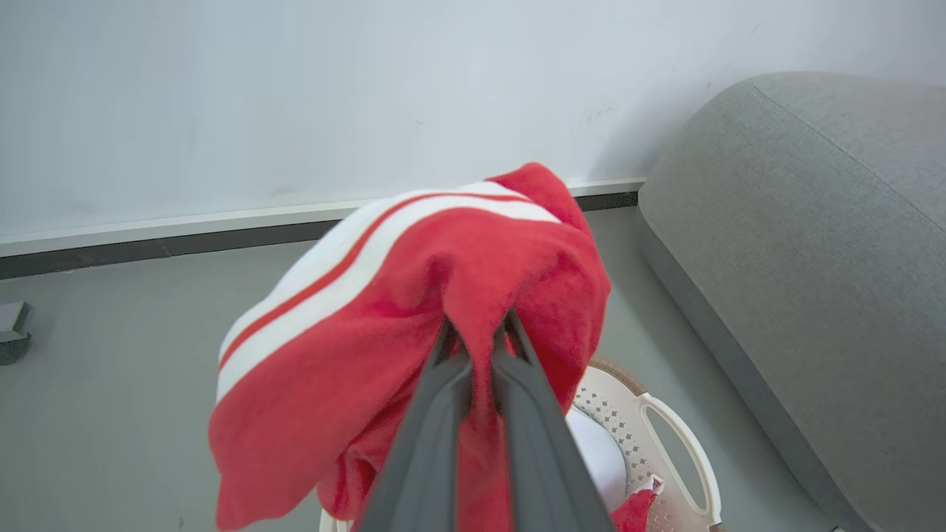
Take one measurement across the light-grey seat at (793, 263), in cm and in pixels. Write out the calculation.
Real size ~ 49.6 cm
Endpoints: (793, 73), (793, 471)
Apparent size = 471 - 73 = 398 px
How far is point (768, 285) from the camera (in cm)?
40.9
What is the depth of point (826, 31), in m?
0.56
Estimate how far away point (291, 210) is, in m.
0.54
